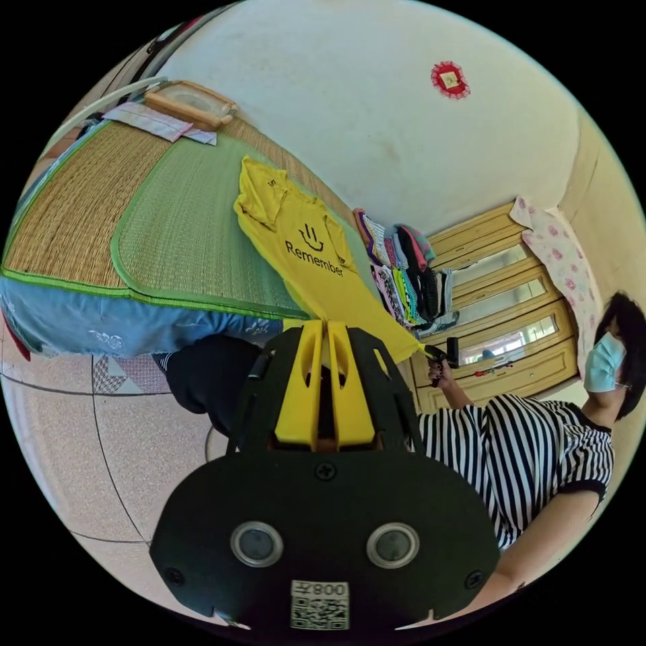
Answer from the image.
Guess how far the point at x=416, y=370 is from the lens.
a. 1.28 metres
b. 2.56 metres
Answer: b
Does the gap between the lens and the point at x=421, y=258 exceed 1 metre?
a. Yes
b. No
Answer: a
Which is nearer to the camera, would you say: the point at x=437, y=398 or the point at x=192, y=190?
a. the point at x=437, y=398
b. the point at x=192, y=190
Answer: b
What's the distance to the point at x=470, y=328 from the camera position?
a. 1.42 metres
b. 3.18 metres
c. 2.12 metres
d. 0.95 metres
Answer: c
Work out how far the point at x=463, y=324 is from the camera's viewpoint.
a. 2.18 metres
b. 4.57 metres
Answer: a
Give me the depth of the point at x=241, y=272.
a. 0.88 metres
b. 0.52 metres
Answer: b
